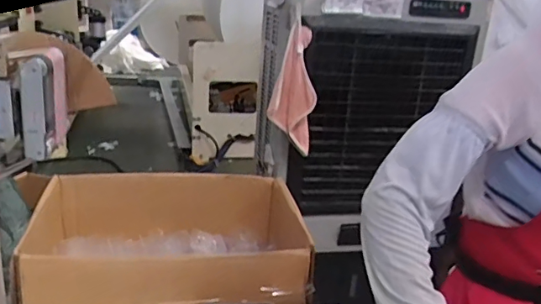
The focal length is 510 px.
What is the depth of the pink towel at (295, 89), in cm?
159.8
